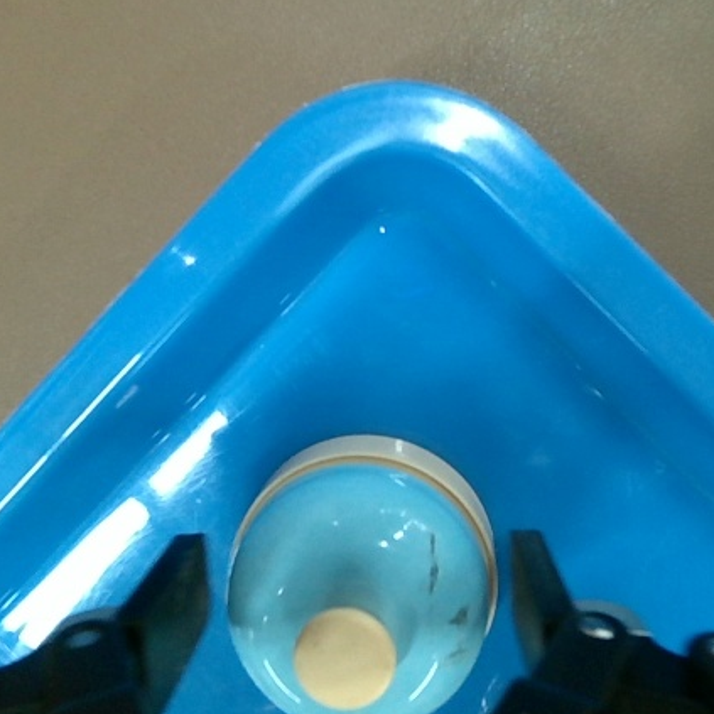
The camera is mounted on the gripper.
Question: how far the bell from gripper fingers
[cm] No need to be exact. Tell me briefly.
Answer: Distance from the fingertips to the bell: 3 cm.

